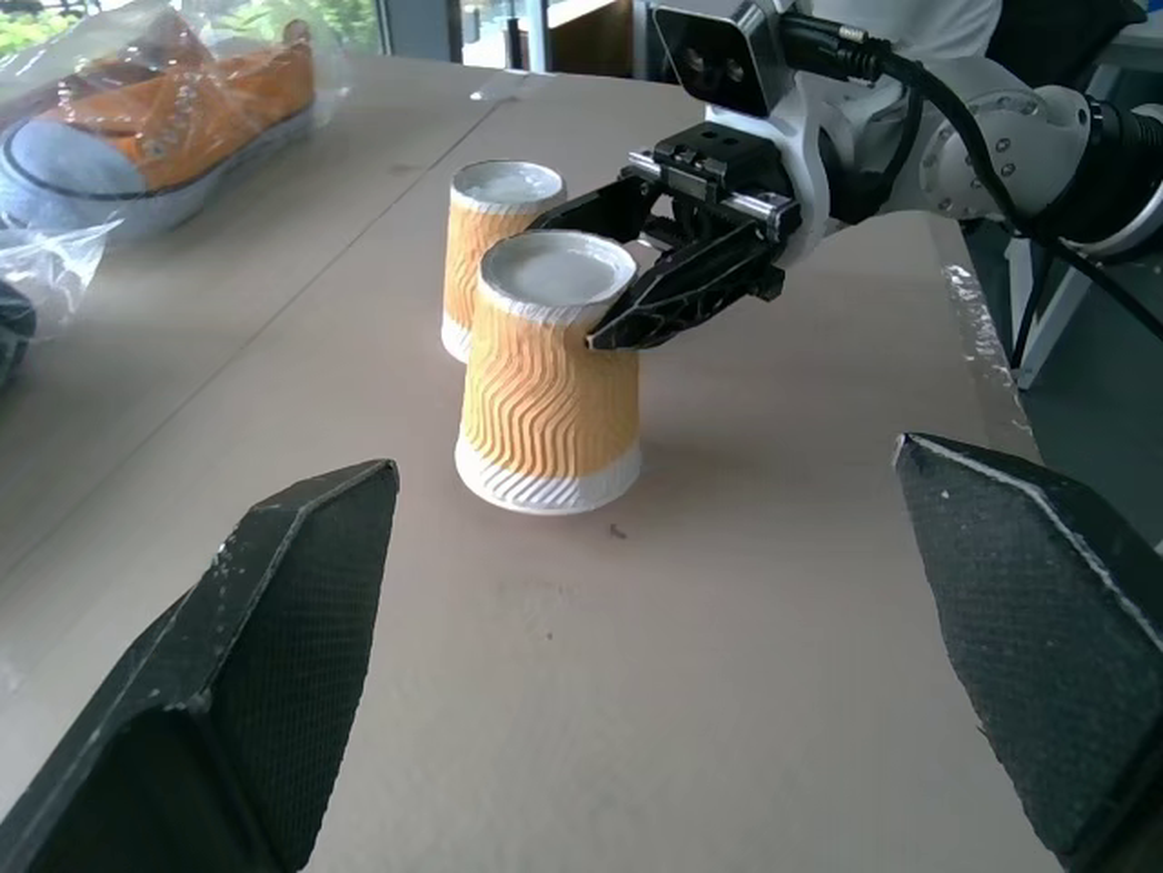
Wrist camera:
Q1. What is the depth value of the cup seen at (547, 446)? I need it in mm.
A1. Roughly 267 mm.

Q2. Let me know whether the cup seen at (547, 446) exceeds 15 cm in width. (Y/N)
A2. N.

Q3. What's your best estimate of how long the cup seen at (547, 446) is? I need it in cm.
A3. My estimate is 10.8 cm.

